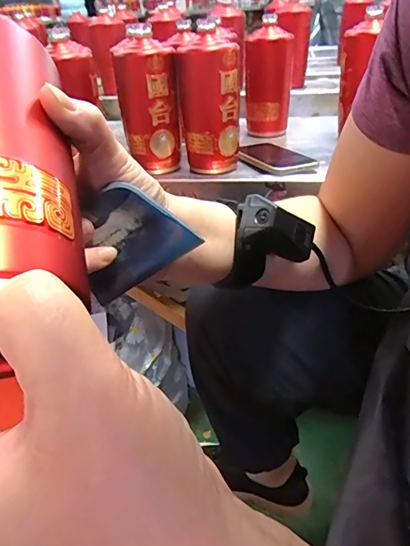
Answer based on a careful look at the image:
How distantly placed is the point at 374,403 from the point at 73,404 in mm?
333

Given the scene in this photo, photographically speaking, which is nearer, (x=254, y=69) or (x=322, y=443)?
(x=254, y=69)

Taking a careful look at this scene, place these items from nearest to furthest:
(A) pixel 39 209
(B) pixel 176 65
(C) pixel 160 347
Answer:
(A) pixel 39 209, (B) pixel 176 65, (C) pixel 160 347

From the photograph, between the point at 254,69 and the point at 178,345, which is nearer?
the point at 254,69

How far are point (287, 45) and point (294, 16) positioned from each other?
0.287m

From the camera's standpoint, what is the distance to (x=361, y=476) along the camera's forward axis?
345mm

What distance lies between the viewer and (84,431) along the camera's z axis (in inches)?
3.76

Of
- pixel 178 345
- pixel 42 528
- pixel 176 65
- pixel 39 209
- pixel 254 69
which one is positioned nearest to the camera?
pixel 42 528

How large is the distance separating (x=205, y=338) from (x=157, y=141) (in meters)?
0.316

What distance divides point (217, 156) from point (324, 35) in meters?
1.575

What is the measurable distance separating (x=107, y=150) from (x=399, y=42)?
0.632 ft

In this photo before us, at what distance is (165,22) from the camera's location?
980 millimetres

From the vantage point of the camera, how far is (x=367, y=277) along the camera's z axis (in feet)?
1.335

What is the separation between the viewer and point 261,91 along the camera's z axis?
29.05 inches

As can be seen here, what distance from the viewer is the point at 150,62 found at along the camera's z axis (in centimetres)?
53.6

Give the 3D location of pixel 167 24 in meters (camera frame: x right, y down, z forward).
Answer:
(-0.089, -0.599, 0.982)

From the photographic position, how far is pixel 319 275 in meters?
0.374

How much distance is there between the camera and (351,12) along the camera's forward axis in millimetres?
1162

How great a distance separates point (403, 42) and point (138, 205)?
19.1cm

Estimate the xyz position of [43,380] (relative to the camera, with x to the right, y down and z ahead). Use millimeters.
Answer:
(-39, 26, 99)

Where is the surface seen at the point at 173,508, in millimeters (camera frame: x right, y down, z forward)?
(-8, 57, 98)

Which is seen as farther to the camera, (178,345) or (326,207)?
(178,345)

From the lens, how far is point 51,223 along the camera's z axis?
15.7cm
